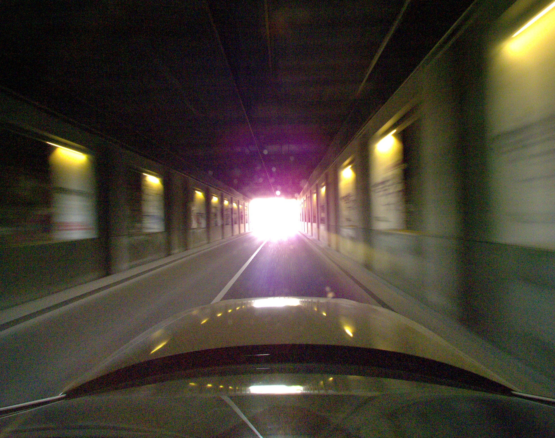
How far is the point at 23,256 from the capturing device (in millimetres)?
3938

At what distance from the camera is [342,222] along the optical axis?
8334 millimetres

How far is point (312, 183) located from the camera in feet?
53.6

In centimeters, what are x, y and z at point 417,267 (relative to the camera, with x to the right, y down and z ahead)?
(230, 84, 352)

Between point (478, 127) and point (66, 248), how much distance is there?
302 inches

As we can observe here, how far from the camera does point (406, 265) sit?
150 inches

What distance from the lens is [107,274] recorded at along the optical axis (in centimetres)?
581

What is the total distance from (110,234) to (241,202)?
18549 mm

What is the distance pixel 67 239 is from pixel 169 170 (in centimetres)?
493

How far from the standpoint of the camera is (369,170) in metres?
5.36

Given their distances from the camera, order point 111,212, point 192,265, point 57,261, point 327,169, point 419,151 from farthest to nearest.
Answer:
point 327,169 > point 192,265 > point 111,212 > point 57,261 > point 419,151

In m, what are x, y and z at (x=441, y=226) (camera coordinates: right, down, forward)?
(2.45, 0.13, 3.18)

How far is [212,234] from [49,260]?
990 cm

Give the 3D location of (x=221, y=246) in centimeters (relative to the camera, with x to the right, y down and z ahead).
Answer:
(-364, 171, 1258)

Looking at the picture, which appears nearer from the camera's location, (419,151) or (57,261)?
(419,151)

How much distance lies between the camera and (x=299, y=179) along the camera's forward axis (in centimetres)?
1651

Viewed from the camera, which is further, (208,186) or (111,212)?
(208,186)

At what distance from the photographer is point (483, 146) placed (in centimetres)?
231

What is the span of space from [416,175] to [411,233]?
1.01 meters

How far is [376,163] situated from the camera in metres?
5.20

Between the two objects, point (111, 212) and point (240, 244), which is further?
point (240, 244)

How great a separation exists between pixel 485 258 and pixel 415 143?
6.74 feet

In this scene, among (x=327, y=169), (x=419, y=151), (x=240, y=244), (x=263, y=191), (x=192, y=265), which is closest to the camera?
(x=419, y=151)
